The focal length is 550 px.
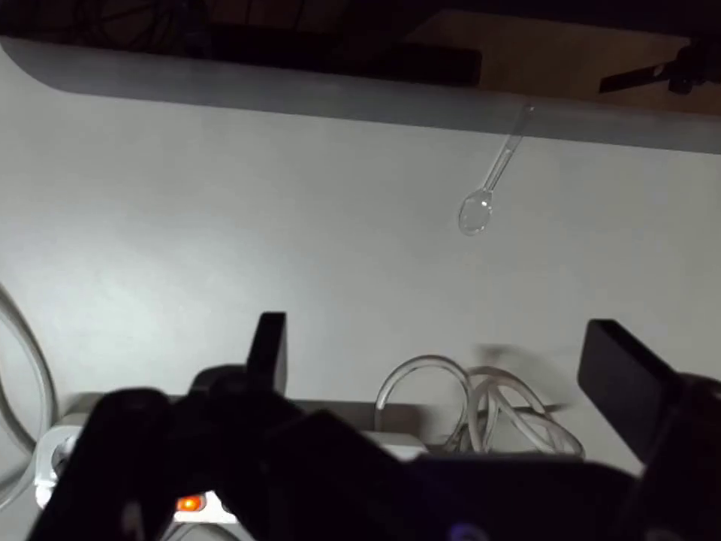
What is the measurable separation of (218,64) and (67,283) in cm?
20.4

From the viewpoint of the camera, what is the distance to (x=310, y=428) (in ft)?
0.30

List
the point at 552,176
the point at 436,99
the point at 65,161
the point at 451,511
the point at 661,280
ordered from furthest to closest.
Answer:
the point at 661,280 > the point at 552,176 > the point at 436,99 > the point at 65,161 > the point at 451,511

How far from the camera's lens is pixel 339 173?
441 mm

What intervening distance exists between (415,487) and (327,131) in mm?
381

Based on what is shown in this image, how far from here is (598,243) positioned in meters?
0.51

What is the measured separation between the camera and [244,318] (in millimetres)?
455

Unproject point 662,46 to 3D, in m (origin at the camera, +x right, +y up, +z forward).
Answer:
(0.694, 0.515, 1.309)

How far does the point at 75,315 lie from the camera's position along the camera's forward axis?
1.393ft

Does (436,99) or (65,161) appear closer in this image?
(65,161)

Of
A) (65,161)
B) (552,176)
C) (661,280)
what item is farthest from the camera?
(661,280)

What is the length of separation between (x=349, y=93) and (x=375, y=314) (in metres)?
0.18

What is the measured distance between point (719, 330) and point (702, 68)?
0.817 ft

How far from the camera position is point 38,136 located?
1.272 ft

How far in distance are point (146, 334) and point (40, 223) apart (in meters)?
0.12

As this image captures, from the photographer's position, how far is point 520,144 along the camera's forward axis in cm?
46.7

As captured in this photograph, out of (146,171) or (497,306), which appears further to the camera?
(497,306)

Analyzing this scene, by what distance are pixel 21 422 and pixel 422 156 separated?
392 mm

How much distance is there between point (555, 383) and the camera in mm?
533

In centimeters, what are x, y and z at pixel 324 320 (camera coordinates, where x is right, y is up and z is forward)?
(-3.1, -4.3, 47.0)

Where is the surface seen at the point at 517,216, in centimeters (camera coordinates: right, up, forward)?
(13.4, 4.6, 48.3)

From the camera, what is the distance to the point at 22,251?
40.4 centimetres

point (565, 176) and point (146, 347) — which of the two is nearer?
point (146, 347)
